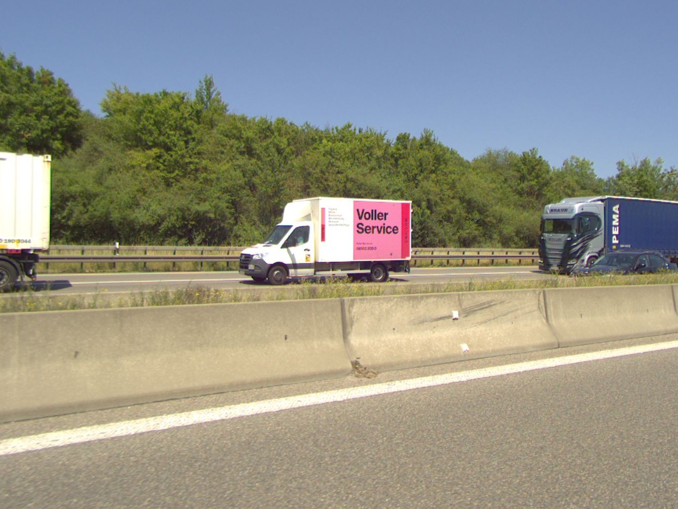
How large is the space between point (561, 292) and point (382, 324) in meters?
3.41

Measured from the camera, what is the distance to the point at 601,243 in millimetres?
27903

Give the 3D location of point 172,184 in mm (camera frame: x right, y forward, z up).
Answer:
(-11819, 37028, 4794)

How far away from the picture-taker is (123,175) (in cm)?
3509

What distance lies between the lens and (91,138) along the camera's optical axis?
37741 mm

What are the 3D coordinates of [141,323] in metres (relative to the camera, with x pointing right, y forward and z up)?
(-1.85, 4.91, -0.62)

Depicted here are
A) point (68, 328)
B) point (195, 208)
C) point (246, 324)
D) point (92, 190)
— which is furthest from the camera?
point (195, 208)

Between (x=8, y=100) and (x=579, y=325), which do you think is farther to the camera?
(x=8, y=100)

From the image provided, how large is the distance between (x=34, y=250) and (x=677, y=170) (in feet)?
233

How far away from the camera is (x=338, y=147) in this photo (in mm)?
47117

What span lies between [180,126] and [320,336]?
126 ft

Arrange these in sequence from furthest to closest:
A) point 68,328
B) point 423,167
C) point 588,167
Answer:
point 588,167 > point 423,167 > point 68,328

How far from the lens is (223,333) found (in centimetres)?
532

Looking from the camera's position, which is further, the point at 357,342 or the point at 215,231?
the point at 215,231

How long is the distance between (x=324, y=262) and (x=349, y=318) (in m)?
14.2

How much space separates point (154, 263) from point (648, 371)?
25250 mm

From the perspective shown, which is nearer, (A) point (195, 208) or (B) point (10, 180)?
(B) point (10, 180)

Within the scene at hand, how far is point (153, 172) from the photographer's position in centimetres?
3593

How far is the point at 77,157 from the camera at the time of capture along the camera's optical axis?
35.2m

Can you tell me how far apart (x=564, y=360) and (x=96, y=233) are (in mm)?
31425

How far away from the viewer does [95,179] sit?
34.2 m

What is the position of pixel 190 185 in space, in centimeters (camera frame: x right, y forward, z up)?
(-1057, 3708, 473)

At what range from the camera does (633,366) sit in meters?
6.38
